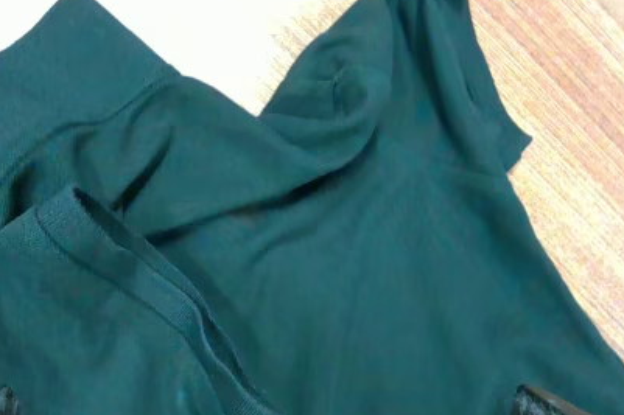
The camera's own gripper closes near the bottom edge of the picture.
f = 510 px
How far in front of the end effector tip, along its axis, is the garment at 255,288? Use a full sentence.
In the gripper's forward direction, the gap from the tips to the garment at 255,288 measures 140 mm.
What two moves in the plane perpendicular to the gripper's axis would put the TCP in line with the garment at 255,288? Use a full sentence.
The gripper should go 6 mm to the left and 62 mm down.
